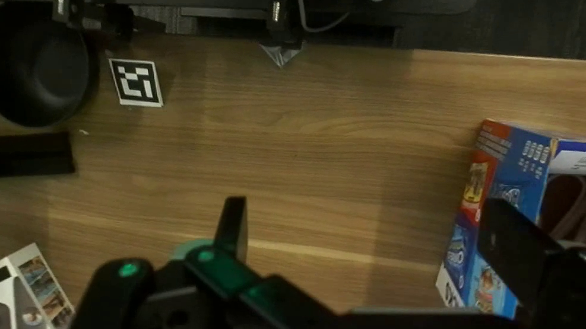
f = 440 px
Query: Not the pixel distance, the real one: how far is the black pan at 34,67 from the surface at 34,163?
(A) 7 cm
(B) 14 cm
(C) 28 cm
Result: B
Query: Not the pixel distance, the real one: how far is the printed marker at 135,82 from the surface at 569,118?
(A) 103 cm
(B) 187 cm
(C) 57 cm
(D) 31 cm
Result: C
Query: Not the pixel distance, the real one: how far is the surface at 82,287 from the surface at 579,237?
(A) 153 cm
(B) 73 cm
Result: B
Query: Not the pixel distance, the real one: how far is the surface at 364,147 from the surface at 193,187?
(A) 88 cm
(B) 163 cm
(C) 47 cm
(D) 26 cm
Result: D
Query: what depth is the black pan at 34,67 at
(A) 63 cm
(B) 152 cm
(C) 98 cm
(D) 41 cm
Result: A
Query: Which one is closer to the lens, the surface at 82,287 or the printed marker at 135,82, in this image?
(A) the surface at 82,287
(B) the printed marker at 135,82
Result: B
Query: Check which of the surface at 569,118 and the surface at 34,163 is farther from the camera.
(A) the surface at 569,118
(B) the surface at 34,163
Result: B
